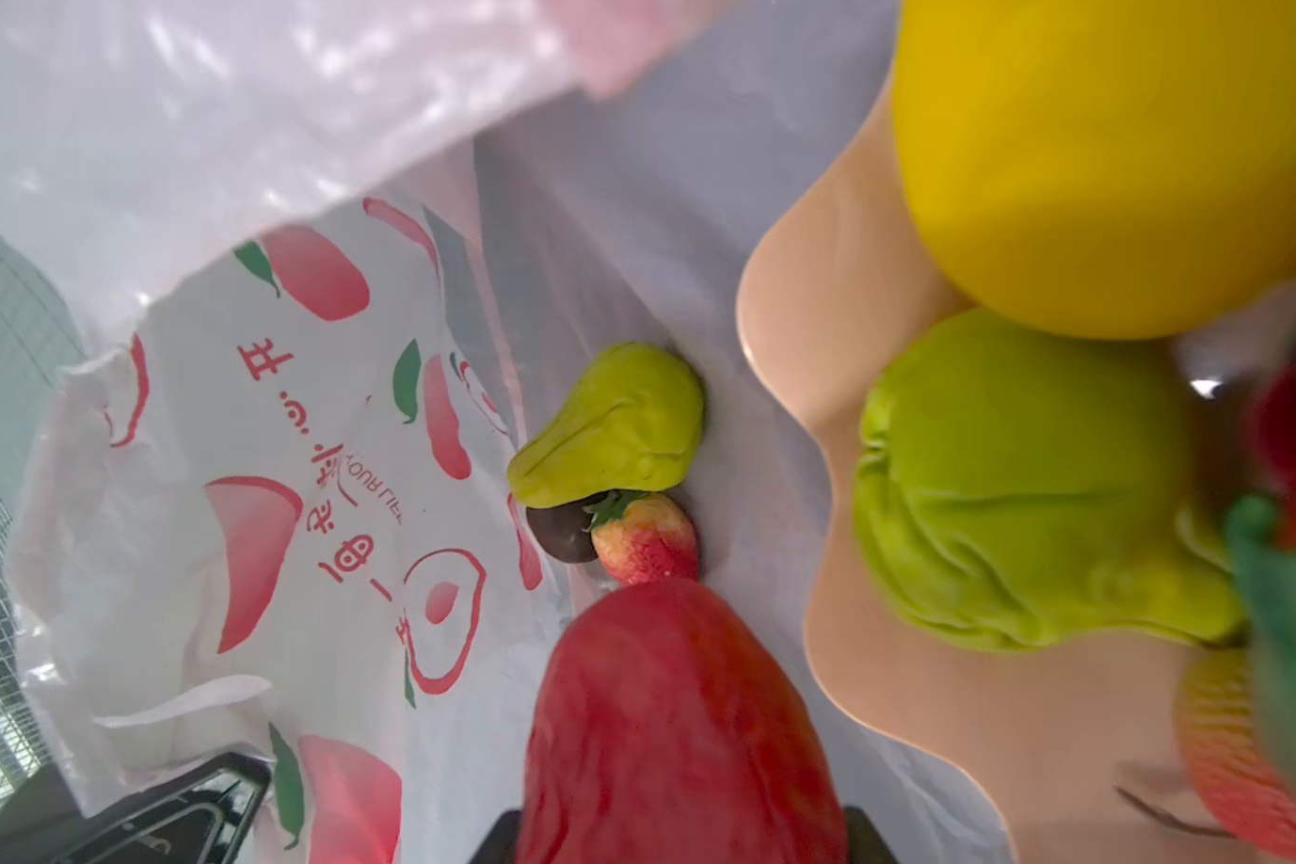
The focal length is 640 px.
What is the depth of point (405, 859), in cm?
23.8
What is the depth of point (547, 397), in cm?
39.2
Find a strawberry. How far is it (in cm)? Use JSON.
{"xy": [642, 528], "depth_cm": 31.6}
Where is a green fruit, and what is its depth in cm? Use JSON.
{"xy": [623, 438], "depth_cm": 27.2}
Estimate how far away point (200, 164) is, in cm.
6.3
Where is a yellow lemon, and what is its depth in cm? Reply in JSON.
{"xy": [1156, 96], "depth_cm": 6.6}
